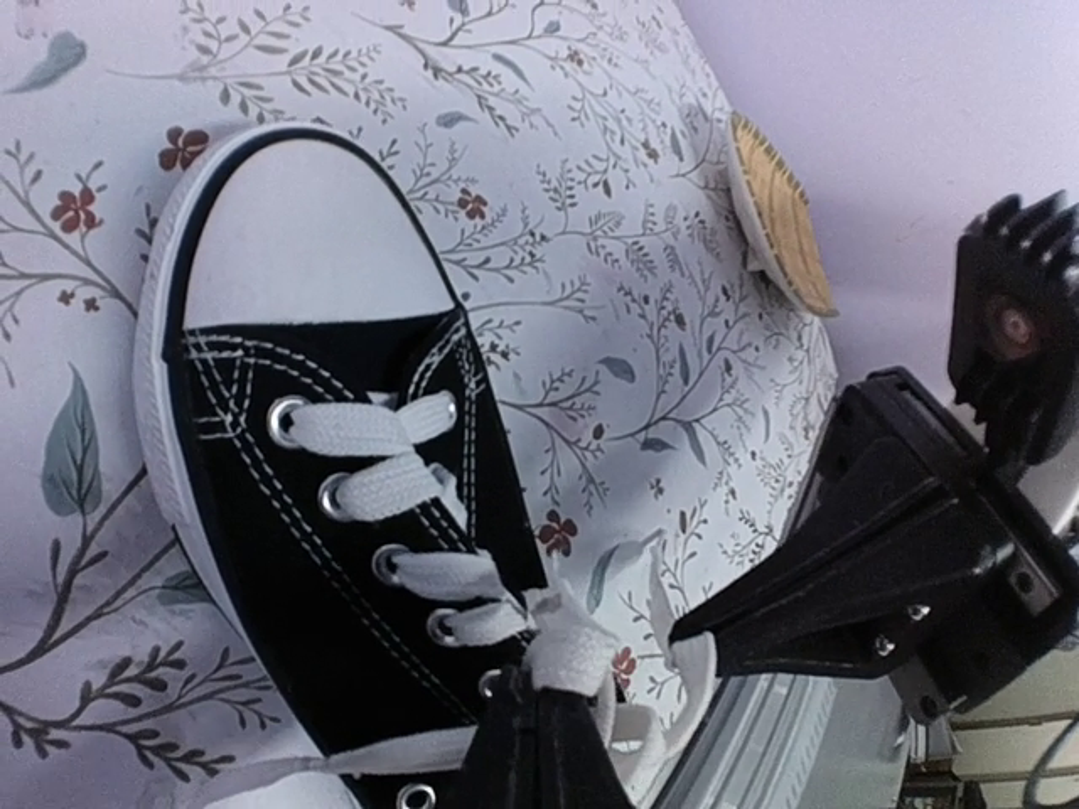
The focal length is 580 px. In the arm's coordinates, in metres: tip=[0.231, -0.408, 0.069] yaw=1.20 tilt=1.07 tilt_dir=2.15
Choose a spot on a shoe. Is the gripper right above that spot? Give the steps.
Shoe: at (324, 437)
Going straight down, the gripper lands at: (444, 673)
Error right in the image ≈ -0.035 m
Error up in the image ≈ 0.043 m
Image right, in the arm's axes = (cos(yaw), sin(yaw)) = (cos(1.20), sin(1.20)) = (0.362, 0.932)
Image up, in the arm's axes = (-sin(yaw), cos(yaw)) = (-0.932, 0.362)
Move = error right · image right + error up · image up = -0.035 · (0.362, 0.932) + 0.043 · (-0.932, 0.362) = (-0.053, -0.017) m
Target = tip + move = (0.231, -0.408) + (-0.053, -0.017) = (0.178, -0.425) m
Distance to move = √((-0.053)² + (-0.017)²) = 0.056 m
Lined up (within 0.02 m)? 0.056 ≥ 0.02, so no
